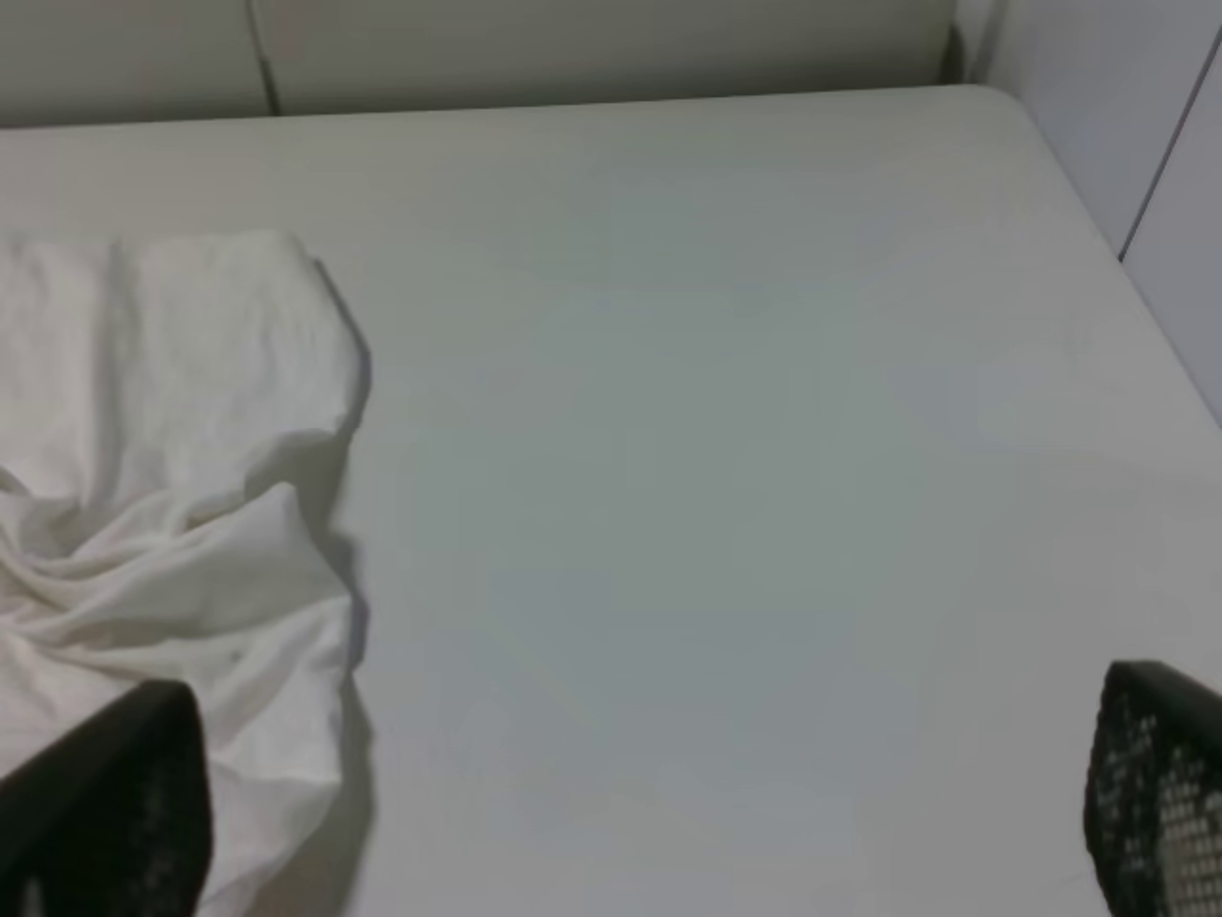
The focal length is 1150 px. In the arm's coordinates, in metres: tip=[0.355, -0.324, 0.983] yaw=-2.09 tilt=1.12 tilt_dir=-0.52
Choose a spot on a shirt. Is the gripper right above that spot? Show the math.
Shirt: at (174, 480)
Going straight down, the gripper lands: below the image
Error right in the image: about -0.169 m
Error up in the image: about 0.235 m
Image right, in the arm's axes = (cos(yaw), sin(yaw)) = (cos(-2.09), sin(-2.09)) = (-0.496, -0.868)
Image up, in the arm's axes = (-sin(yaw), cos(yaw)) = (0.868, -0.496)
Move = error right * image right + error up * image up = -0.169 * (-0.496, -0.868) + 0.235 * (0.868, -0.496) = (0.288, 0.030) m
Goal = tip + move = (0.355, -0.324) + (0.288, 0.030) = (0.643, -0.294) m
Length of the move = sqrt(0.288^2 + 0.030^2) = 0.290 m
Lined up (within 0.02 m)? 0.290 >= 0.02, so no
